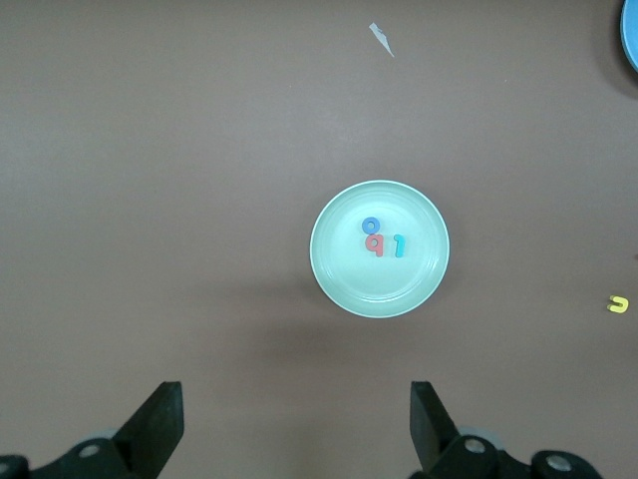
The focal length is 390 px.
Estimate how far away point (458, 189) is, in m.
0.56
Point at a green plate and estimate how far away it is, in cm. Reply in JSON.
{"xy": [380, 241], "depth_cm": 56.2}
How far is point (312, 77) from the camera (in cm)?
54.3
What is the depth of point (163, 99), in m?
0.55
